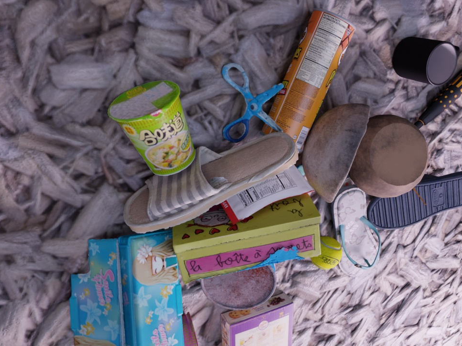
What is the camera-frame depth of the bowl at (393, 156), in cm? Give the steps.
Edge pixels: (387, 114), (387, 197)
Physical size across the view ≈ 15.7 cm
Size in the image = 197 − 114 = 83 px
Focal length ≈ 440 px
Distance from the camera = focal length × physical size ÷ size in the image = 440 × 15.7 ÷ 83 = 83.2 cm
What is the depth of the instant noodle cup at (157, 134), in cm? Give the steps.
Edge pixels: (143, 83), (166, 175)
Physical size across the view ≈ 13.3 cm
Size in the image = √((166 − 143)² + (175 − 83)²) = 95 px
Distance from the camera = focal length × physical size ÷ size in the image = 440 × 13.3 ÷ 95 = 61.6 cm
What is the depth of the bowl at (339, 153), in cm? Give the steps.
Edge pixels: (364, 104), (324, 200)
Physical size across the view ≈ 17.9 cm
Size in the image = √((364 − 324)² + (200 − 104)²) = 104 px
Distance from the camera = focal length × physical size ÷ size in the image = 440 × 17.9 ÷ 104 = 75.7 cm
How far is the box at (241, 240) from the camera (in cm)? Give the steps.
Edge pixels: (173, 249), (320, 217)
Physical size across the view ≈ 23.9 cm
Size in the image = √((320 − 173)² + (249 − 217)²) = 150 px
Distance from the camera = focal length × physical size ÷ size in the image = 440 × 23.9 ÷ 150 = 70.1 cm
